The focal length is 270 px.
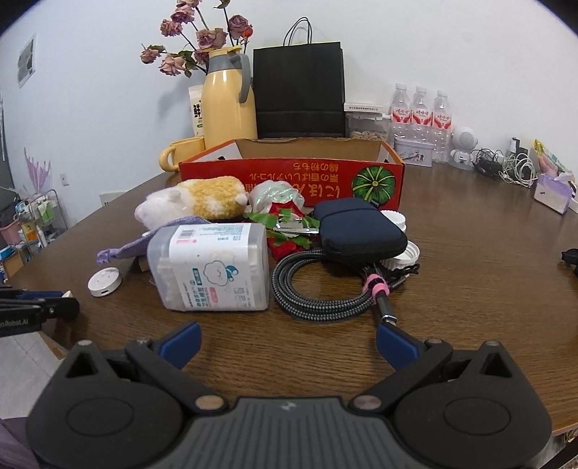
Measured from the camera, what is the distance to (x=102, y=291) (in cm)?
22.0

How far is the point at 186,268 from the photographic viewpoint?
17.4 cm

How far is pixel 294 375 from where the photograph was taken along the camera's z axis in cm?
15.5

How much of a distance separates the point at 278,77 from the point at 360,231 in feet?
2.045

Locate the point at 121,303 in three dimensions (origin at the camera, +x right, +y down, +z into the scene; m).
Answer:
(-0.158, 0.041, 0.215)

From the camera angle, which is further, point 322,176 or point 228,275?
point 322,176

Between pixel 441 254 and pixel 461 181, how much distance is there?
393 millimetres

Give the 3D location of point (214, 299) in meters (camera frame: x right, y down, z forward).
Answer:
(-0.055, 0.028, 0.190)

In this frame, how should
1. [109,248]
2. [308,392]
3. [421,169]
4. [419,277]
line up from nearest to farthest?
[308,392], [419,277], [109,248], [421,169]

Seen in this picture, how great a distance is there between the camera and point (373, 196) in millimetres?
341

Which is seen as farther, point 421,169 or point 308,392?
point 421,169

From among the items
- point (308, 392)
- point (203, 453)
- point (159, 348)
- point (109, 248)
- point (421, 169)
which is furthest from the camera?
point (421, 169)

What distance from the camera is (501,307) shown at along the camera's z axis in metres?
0.186

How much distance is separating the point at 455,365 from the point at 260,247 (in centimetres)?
13.2

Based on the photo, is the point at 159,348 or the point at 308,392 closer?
the point at 159,348

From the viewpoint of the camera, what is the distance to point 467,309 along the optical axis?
19.1 cm

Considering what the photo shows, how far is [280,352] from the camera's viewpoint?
0.171 meters

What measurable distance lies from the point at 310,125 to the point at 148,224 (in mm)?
555

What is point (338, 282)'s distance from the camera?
9.10 inches

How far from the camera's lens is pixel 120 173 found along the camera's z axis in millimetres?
1039

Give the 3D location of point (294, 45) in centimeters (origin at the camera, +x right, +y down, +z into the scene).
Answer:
(1.3, -57.6, 55.0)

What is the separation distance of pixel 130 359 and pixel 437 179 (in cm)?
62.1

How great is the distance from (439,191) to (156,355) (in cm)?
51.8
